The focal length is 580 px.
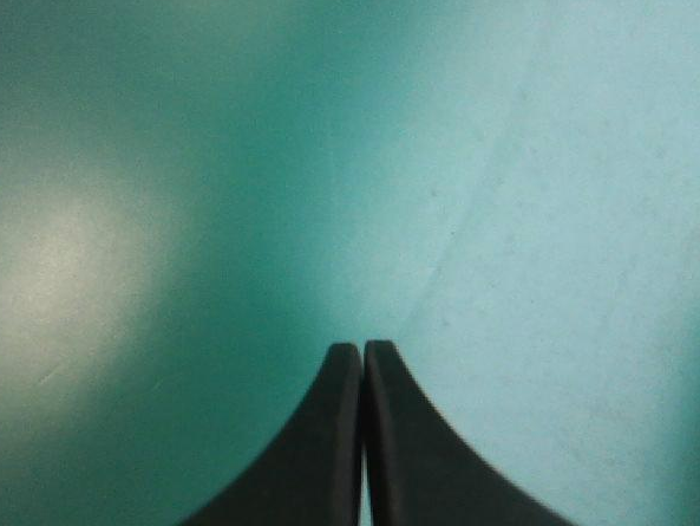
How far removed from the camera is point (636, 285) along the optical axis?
0.794 feet

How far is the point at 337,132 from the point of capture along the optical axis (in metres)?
0.23

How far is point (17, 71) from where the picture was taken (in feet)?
0.73

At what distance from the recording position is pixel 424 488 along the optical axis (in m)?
0.07

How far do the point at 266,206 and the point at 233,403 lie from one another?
3.00 inches

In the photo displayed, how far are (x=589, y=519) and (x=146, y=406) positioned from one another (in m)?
0.18

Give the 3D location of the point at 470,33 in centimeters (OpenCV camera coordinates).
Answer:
(5.0, -9.6, 24.1)

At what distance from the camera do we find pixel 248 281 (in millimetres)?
227

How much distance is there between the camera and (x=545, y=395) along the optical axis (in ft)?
0.77

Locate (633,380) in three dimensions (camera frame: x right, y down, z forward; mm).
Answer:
(115, 47, 240)

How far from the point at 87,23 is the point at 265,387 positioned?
0.16m

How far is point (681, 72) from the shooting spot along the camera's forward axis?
249 mm

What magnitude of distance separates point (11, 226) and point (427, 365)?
6.52 inches

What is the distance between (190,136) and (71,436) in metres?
0.12

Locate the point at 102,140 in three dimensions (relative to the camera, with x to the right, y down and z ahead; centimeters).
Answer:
(-9.5, -4.7, 22.4)

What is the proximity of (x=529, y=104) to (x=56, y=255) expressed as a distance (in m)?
0.20

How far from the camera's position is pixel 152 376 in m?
0.22

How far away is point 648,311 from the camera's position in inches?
9.52
